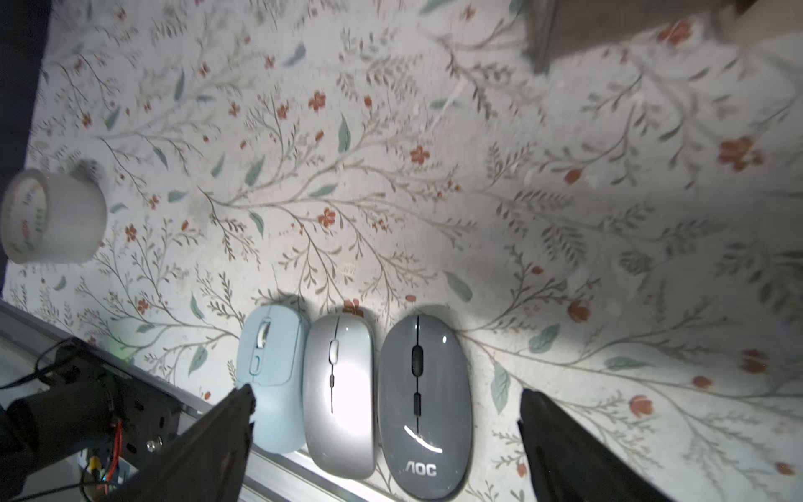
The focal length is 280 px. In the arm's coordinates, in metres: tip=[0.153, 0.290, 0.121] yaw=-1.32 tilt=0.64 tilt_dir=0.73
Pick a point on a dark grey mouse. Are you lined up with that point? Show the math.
Dark grey mouse: at (425, 396)
Spot straight below the gripper: (437, 344)
Error right in the picture ≈ -0.007 m
Error up in the picture ≈ -0.028 m
Picture right, in the arm's axes = (cos(yaw), sin(yaw)) = (cos(-1.32), sin(-1.32)) = (0.248, -0.969)
Picture up, in the arm's axes = (-sin(yaw), cos(yaw)) = (0.969, 0.248)
Move = error right × picture right + error up × picture up = -0.007 × (0.248, -0.969) + (-0.028) × (0.969, 0.248) = (-0.029, 0.000) m
Target = tip + move = (0.153, 0.290) + (-0.029, 0.000) = (0.124, 0.290) m
Length of the move = √((-0.029)² + 0.000²) = 0.029 m
Lined up (within 0.02 m)? 0.029 ≥ 0.02, so no
